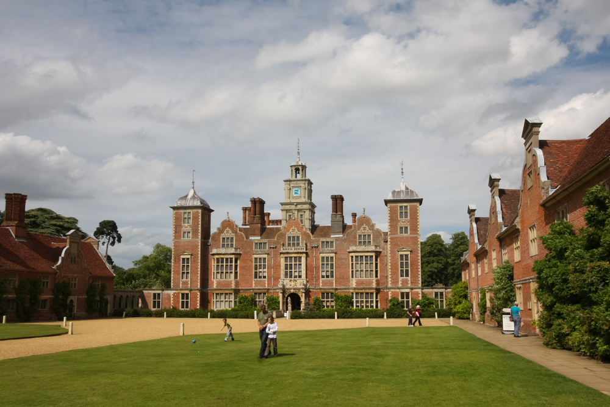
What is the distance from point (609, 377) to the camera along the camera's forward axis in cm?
1112

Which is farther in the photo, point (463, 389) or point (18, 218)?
point (18, 218)

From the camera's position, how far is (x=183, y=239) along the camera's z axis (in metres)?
52.5

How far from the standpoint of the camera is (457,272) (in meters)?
69.1

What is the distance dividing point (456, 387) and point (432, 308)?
3517 cm

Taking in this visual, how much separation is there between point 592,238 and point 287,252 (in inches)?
1475

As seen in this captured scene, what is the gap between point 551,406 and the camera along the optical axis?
8.74 m

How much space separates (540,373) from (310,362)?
5698 millimetres

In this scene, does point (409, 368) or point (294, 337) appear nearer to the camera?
point (409, 368)

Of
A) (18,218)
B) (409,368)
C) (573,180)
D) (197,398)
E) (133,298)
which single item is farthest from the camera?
(133,298)

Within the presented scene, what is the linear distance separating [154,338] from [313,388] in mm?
15849

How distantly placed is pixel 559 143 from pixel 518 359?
1182 cm

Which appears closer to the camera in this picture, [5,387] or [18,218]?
[5,387]

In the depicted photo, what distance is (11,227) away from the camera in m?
43.2

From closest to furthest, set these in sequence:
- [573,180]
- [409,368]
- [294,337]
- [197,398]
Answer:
1. [197,398]
2. [409,368]
3. [573,180]
4. [294,337]

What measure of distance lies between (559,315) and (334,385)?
30.6 feet

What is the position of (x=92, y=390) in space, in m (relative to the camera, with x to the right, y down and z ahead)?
(-4.39, 3.87, 10.77)

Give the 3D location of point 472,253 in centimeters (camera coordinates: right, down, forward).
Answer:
(1271, 380, 3956)

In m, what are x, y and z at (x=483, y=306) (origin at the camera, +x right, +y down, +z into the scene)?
(11.32, 6.54, 33.06)

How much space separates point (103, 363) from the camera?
15.0m

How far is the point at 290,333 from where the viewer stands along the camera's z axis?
85.0ft

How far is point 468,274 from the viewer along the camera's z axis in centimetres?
4372

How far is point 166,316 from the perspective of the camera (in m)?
47.2
